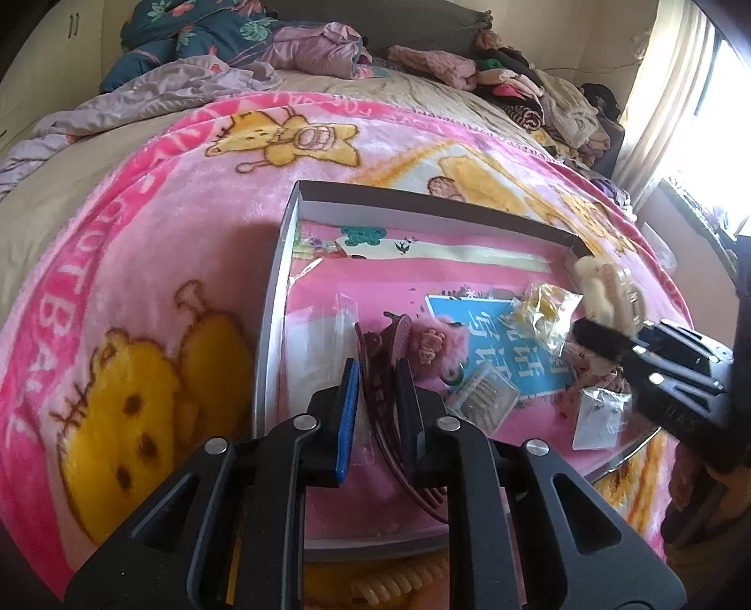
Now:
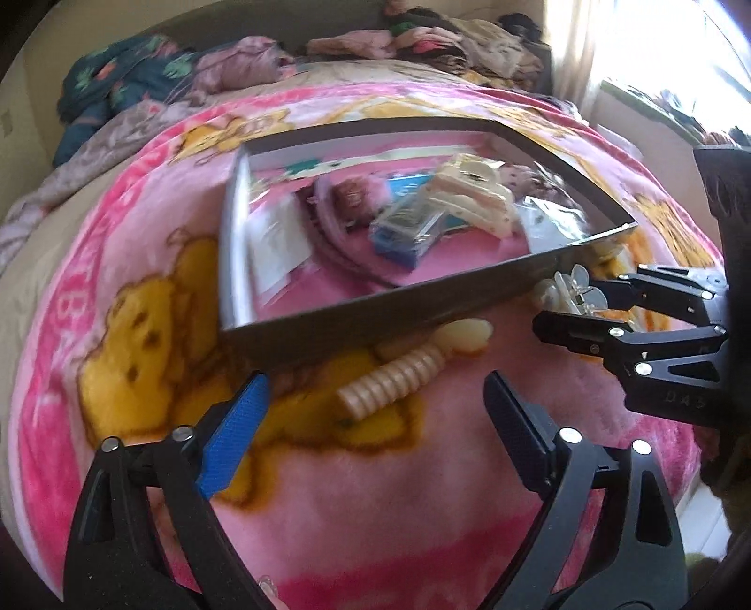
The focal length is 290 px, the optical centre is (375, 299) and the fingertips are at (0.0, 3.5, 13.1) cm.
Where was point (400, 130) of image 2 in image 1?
[480, 222]
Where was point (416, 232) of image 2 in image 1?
[490, 430]
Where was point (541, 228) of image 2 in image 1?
[592, 421]
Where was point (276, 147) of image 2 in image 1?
[338, 199]
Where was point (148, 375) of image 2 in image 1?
[142, 494]
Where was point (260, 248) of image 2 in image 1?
[299, 386]
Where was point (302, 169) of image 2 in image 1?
[363, 241]
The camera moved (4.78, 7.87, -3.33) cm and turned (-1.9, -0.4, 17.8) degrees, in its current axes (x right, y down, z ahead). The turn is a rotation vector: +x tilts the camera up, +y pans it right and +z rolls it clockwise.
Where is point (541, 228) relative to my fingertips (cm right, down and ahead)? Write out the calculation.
In image 1: (592, 421)
Lens distortion: too large to triangulate
Depth by eye ~ 17.3 cm
Right of the camera ~ 11.6 cm
Down from the camera ~ -4.9 cm
Offset = (right, down, depth) - fingertips = (11.6, -4.9, 17.3) - (0.0, 3.5, 13.1) = (11.6, -8.4, 4.2) cm
Between the fingers? no
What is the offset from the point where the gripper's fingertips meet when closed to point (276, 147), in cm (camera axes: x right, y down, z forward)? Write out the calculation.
In image 1: (338, 199)
Lens distortion: too large to triangulate
Depth by eye ~ 24.7 cm
Right of the camera ~ -9.8 cm
Down from the camera ~ -15.1 cm
Offset = (right, down, depth) - fingertips = (-9.8, -15.1, 24.7) - (0.0, 3.5, 13.1) = (-9.8, -18.6, 11.6) cm
Between the fingers? no
